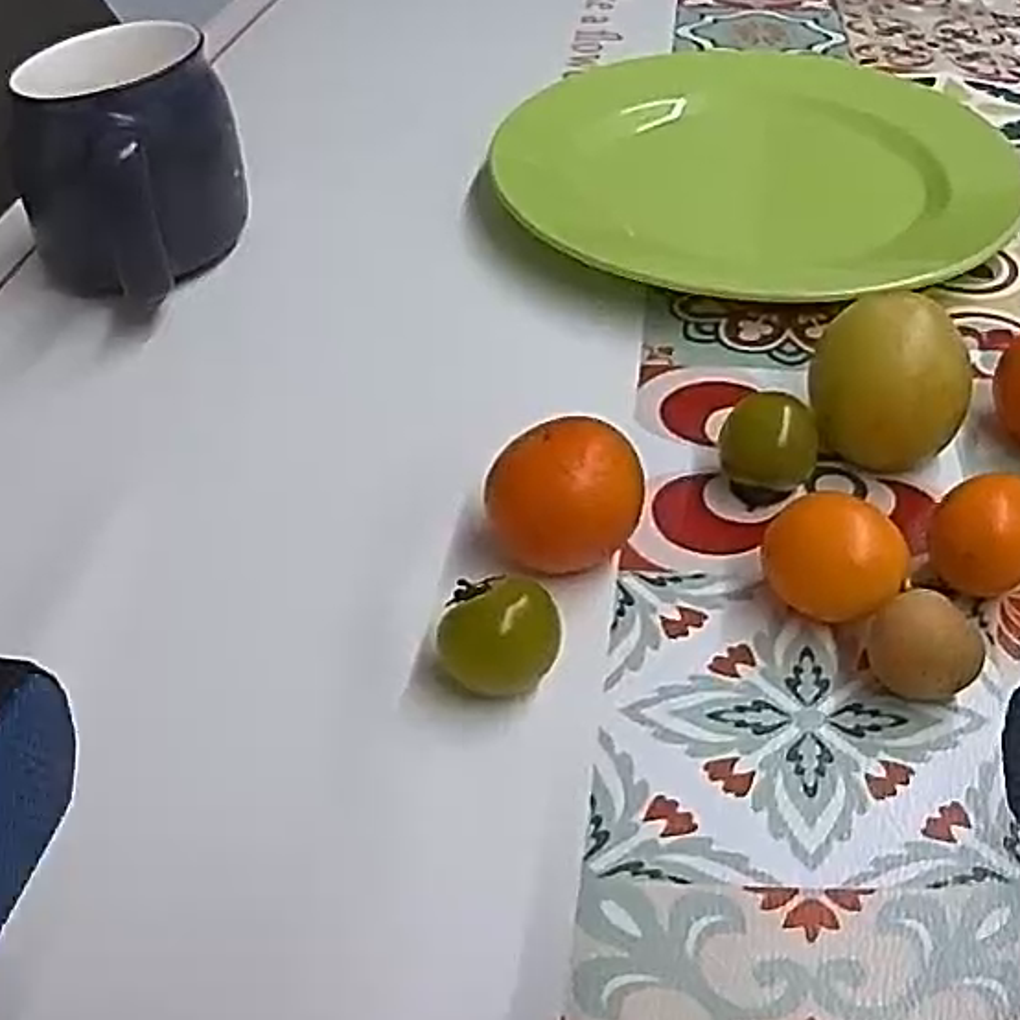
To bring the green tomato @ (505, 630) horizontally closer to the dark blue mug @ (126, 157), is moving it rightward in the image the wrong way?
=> yes
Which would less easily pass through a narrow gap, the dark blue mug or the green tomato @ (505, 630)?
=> the dark blue mug
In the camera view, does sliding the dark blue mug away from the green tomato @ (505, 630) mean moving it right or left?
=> left
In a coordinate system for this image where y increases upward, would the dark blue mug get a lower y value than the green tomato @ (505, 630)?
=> no
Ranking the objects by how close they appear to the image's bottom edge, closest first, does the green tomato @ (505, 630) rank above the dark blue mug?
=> yes
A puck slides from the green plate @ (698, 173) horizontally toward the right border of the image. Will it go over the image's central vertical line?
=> no
